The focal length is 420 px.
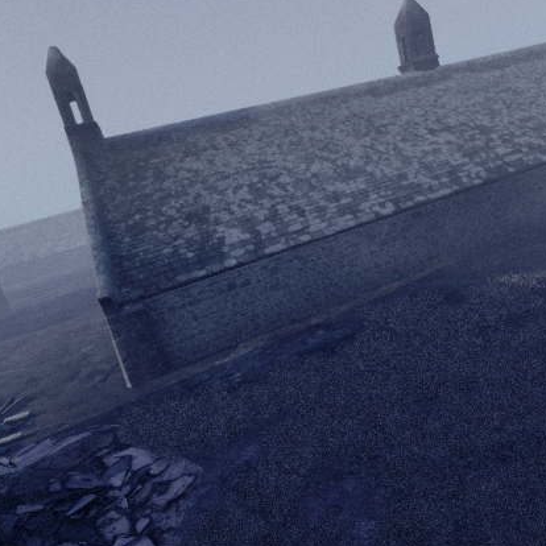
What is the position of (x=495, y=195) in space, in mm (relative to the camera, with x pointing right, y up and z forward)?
(10048, 3508, 18845)

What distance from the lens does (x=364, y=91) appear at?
75.0 ft

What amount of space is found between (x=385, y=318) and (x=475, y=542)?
8.63 meters

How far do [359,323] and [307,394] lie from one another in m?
4.69

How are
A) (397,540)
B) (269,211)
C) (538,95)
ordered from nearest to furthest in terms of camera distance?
(397,540)
(269,211)
(538,95)

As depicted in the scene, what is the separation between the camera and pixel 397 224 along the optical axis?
1739cm

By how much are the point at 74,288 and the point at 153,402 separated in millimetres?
35341

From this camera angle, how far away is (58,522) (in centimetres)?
791

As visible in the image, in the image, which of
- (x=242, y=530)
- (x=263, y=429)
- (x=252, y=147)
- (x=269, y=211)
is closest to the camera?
(x=242, y=530)

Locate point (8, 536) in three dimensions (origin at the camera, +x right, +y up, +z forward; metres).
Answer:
(-4.71, -4.68, 7.69)

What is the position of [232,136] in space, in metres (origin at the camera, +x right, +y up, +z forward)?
(-1.88, 6.46, 19.82)

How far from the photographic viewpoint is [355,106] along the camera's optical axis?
21.9 meters

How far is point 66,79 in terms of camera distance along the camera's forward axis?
58.7ft

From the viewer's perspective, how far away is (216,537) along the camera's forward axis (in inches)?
269

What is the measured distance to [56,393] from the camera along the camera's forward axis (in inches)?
626

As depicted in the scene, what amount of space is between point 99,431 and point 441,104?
2188 centimetres

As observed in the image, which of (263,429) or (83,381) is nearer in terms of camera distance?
(263,429)

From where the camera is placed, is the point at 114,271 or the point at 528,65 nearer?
the point at 114,271

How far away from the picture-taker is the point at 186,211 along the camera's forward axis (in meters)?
16.7

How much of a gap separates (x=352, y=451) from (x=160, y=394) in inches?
289

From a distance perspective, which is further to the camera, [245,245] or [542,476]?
[245,245]

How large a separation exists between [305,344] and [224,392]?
11.6ft

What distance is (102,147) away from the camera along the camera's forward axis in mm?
18533
